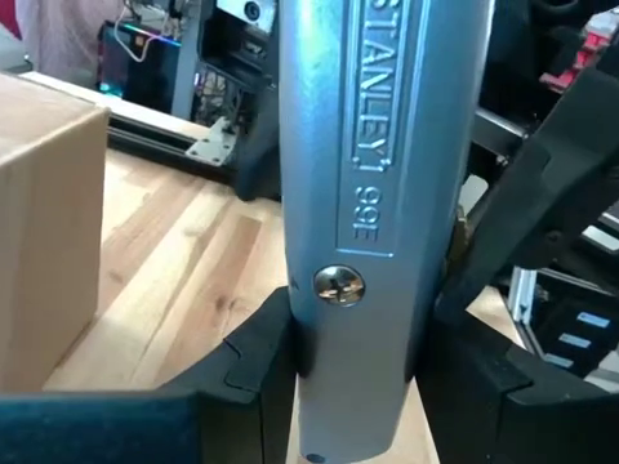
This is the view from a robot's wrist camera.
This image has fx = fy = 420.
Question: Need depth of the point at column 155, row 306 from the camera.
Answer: 35.7 cm

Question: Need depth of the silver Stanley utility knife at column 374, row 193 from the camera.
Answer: 7.0 cm

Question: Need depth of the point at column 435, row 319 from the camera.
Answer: 8.6 cm

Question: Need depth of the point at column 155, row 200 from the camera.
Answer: 49.5 cm

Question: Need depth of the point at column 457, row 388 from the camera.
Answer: 7.4 cm

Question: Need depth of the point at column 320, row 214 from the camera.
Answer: 7.3 cm

